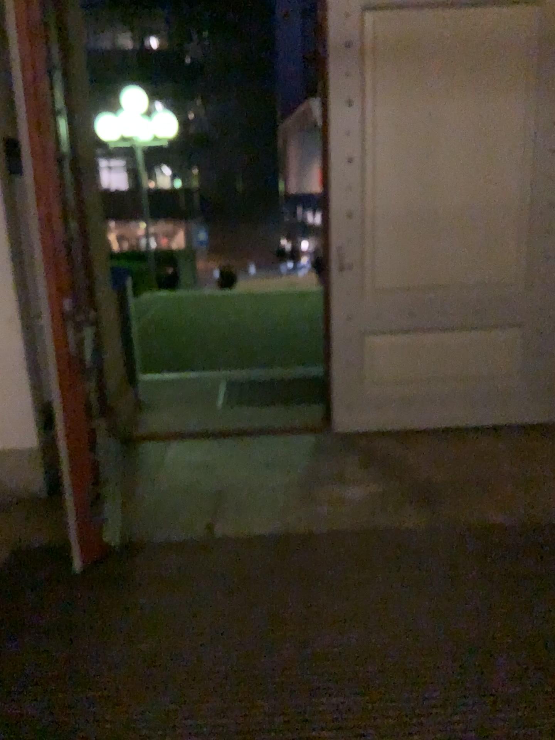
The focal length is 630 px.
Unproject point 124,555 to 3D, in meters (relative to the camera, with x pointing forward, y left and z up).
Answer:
(2.75, 0.67, -0.85)

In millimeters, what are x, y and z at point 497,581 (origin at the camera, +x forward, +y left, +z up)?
(2475, -871, -865)

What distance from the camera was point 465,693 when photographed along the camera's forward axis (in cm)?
195

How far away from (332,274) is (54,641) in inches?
97.8

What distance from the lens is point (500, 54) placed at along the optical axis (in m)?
3.53

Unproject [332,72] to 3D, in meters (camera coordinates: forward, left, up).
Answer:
(3.52, -0.32, 1.63)

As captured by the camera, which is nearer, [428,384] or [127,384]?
[428,384]

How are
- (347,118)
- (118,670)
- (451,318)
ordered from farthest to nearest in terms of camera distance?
(451,318) → (347,118) → (118,670)

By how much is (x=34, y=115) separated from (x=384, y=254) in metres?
2.17

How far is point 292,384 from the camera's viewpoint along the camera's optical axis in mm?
4895

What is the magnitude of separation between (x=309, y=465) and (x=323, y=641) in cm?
148

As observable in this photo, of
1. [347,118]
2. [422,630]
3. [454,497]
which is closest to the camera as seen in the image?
[422,630]

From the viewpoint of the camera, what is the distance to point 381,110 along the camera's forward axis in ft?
11.8

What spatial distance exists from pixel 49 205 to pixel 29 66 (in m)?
0.48

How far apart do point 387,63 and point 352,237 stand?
0.97 metres

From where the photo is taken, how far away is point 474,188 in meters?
3.69

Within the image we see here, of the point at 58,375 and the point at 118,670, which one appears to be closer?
the point at 118,670

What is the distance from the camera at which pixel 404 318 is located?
12.7 ft

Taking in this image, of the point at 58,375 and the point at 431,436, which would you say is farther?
the point at 431,436

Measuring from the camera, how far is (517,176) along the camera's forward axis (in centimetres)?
369

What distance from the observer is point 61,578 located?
260 cm

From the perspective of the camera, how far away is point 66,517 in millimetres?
2535

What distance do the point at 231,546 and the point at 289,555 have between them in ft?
0.88
